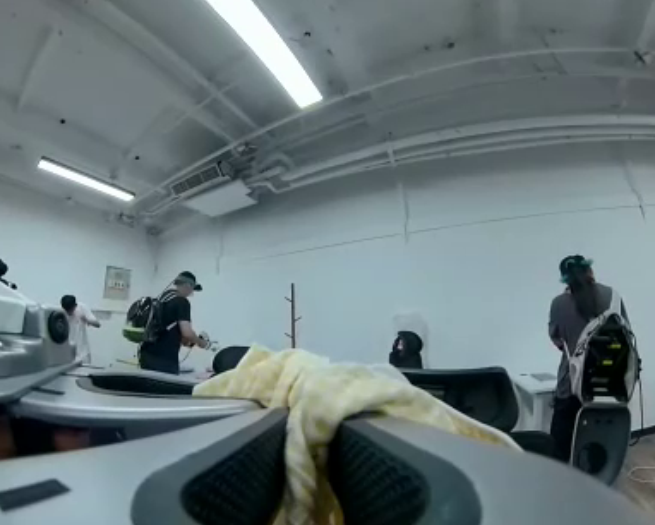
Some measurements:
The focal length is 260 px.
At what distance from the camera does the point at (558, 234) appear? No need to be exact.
191 centimeters.

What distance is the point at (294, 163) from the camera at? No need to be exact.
265 centimeters.

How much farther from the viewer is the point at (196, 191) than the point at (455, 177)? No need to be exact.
41 centimeters.

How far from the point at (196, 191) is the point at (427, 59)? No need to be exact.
291 centimeters.

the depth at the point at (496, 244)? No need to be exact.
214 centimeters.

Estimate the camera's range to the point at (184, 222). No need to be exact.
395 centimeters.

